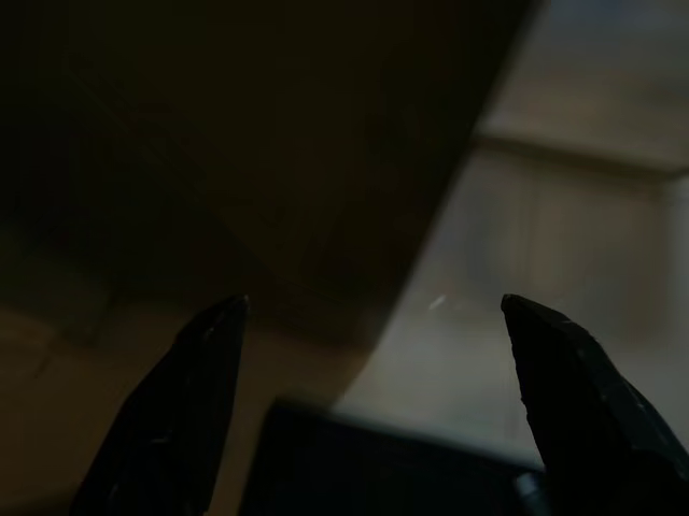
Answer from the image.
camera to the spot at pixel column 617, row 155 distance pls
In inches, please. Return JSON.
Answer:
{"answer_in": 34.4}
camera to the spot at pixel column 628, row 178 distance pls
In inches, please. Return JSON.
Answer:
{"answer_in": 34.3}
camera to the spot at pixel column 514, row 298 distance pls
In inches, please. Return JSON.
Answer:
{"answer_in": 4.4}
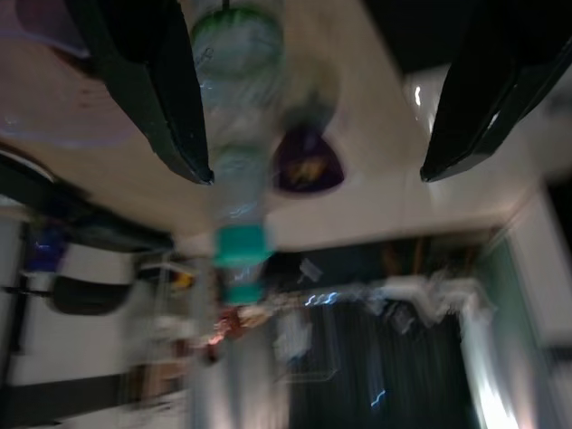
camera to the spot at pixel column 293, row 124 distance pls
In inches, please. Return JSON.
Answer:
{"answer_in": 16.8}
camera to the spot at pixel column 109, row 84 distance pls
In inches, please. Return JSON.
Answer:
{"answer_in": 2.7}
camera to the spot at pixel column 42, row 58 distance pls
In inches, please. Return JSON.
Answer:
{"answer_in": 12.2}
